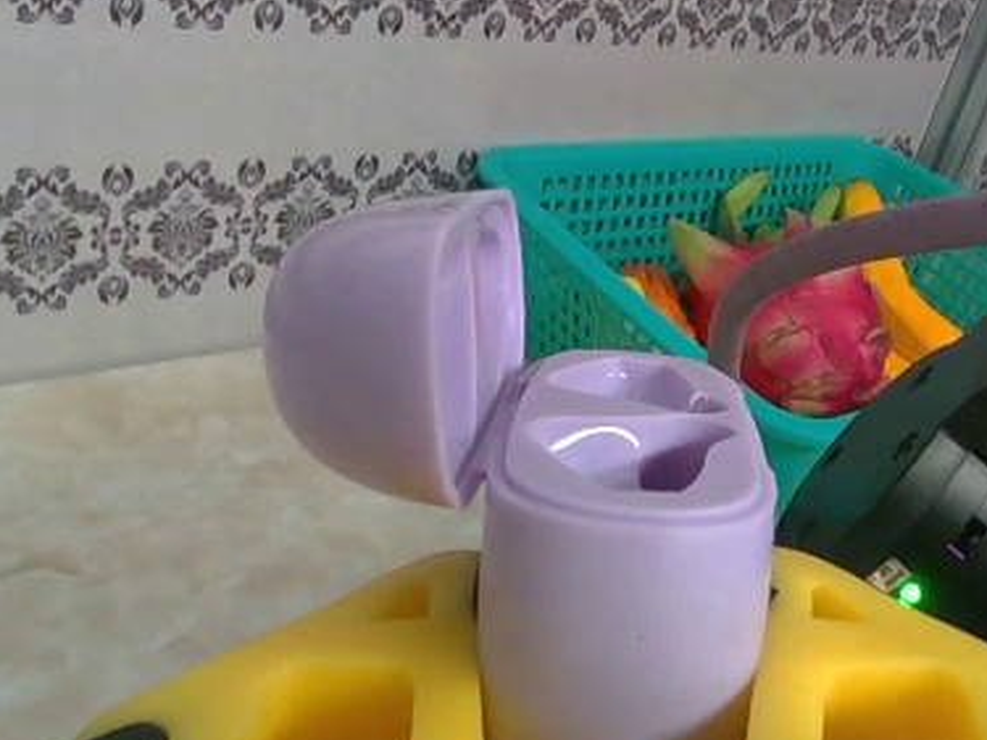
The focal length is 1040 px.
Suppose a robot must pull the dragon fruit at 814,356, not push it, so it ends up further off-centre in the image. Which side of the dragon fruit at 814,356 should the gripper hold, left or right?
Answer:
Right
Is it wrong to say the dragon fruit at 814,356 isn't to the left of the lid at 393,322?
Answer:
No
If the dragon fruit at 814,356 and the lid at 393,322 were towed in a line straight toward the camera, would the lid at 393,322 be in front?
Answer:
Yes
